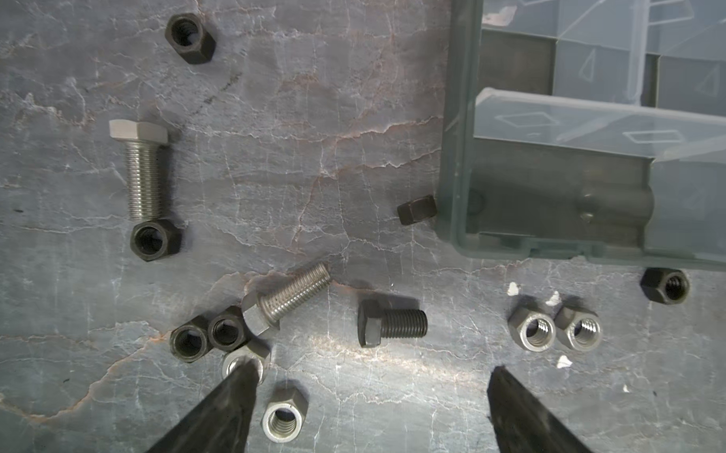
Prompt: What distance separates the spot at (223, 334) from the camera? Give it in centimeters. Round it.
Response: 16 centimeters from the camera.

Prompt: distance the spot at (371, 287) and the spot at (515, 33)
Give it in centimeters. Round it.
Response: They're about 18 centimeters apart.

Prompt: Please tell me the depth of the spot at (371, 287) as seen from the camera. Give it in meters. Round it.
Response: I'd say 0.17 meters.

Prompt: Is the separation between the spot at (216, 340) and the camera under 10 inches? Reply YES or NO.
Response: YES

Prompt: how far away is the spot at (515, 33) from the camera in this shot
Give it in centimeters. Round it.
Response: It's roughly 16 centimeters from the lens.

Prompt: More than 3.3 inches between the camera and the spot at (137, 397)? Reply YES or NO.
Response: YES

